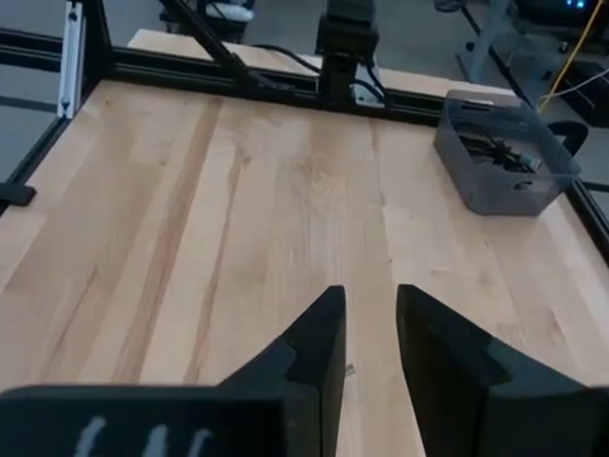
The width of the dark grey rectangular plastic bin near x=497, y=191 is 216 mm.
